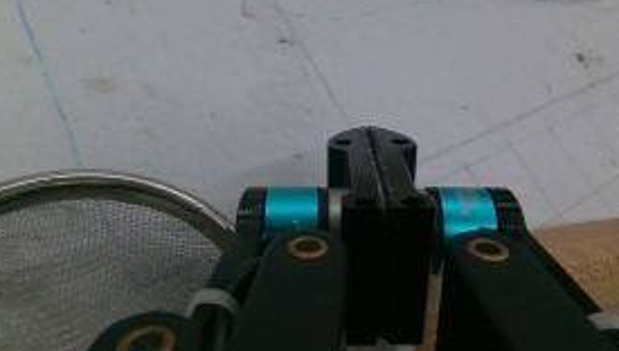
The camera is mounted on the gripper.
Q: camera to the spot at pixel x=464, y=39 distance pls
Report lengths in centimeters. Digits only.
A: 16.1
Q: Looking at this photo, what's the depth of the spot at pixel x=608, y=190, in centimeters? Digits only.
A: 15.0
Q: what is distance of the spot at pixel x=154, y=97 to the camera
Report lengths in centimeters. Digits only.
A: 11.6
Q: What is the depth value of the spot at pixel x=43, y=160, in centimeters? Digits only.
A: 10.2
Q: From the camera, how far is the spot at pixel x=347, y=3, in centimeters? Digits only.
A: 15.1
